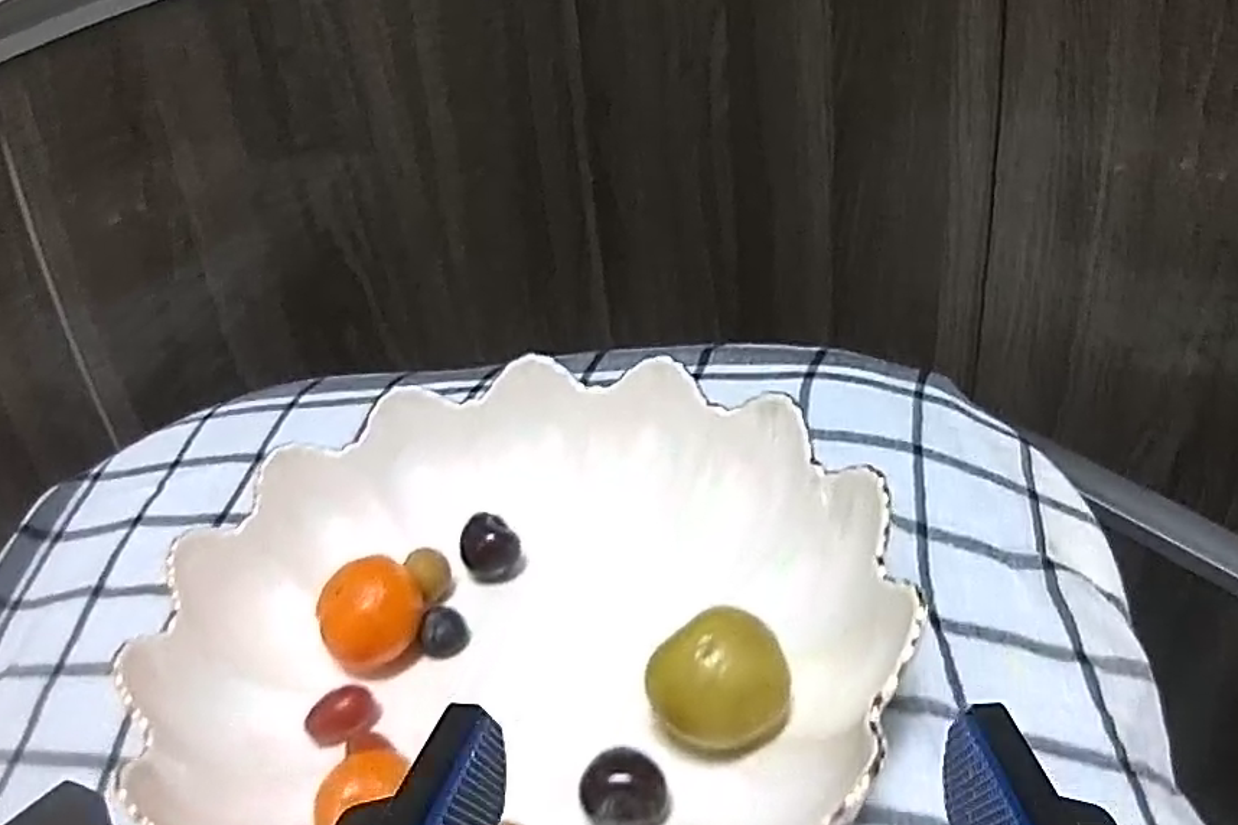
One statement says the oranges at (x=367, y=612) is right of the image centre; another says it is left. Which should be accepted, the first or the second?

The second.

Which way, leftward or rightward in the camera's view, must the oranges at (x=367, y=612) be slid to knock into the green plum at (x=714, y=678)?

Rightward.

